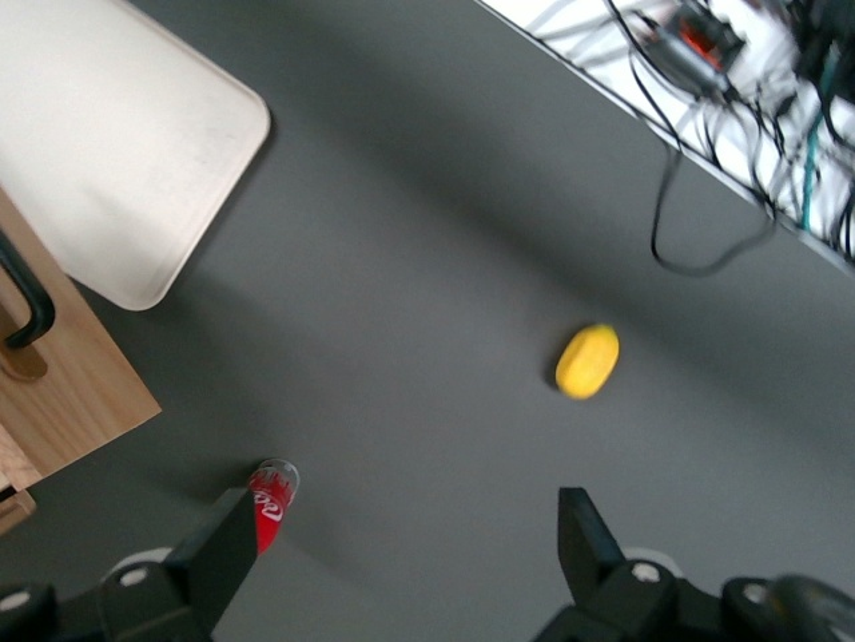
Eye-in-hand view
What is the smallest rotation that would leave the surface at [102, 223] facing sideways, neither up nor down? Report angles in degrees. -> About 89°.
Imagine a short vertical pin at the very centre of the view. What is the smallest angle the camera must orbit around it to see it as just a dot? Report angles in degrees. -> About 8°.
